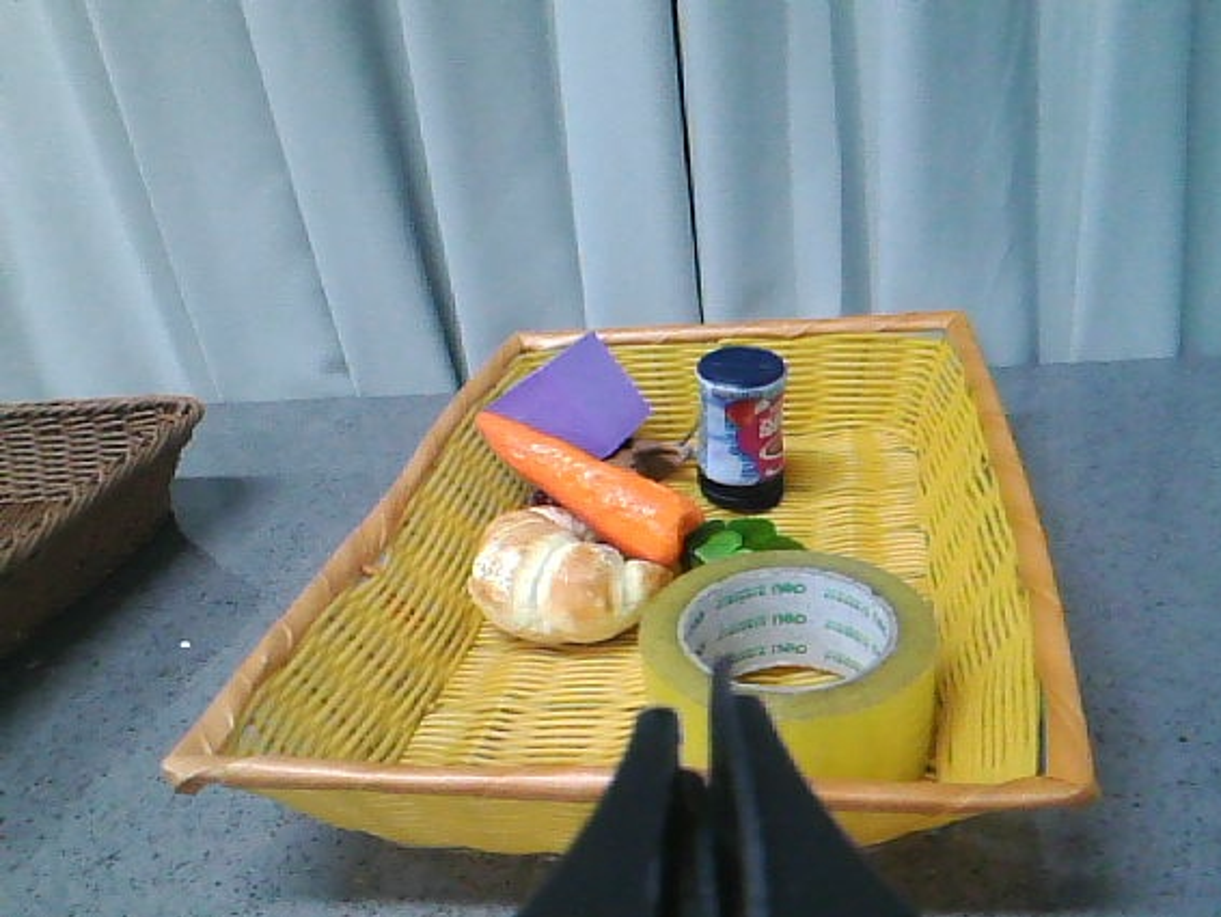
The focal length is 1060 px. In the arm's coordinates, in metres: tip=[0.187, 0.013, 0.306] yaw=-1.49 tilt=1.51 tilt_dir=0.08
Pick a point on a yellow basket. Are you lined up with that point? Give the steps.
Yellow basket: at (1014, 521)
Where the gripper would land if lowered straight down: below the image
Error right in the image ≈ 0.113 m
Error up in the image ≈ 0.285 m
Image right, in the arm's axes = (cos(yaw), sin(yaw)) = (cos(-1.49), sin(-1.49)) = (0.081, -0.997)
Image up, in the arm's axes = (-sin(yaw), cos(yaw)) = (0.997, 0.081)
Move = error right * image right + error up * image up = 0.113 * (0.081, -0.997) + 0.285 * (0.997, 0.081) = (0.293, -0.090) m
Goal = tip + move = (0.187, 0.013) + (0.293, -0.090) = (0.480, -0.077) m
Length of the move = sqrt(0.293^2 + (-0.090)^2) = 0.307 m
Lined up (within 0.02 m)? 0.307 >= 0.02, so no
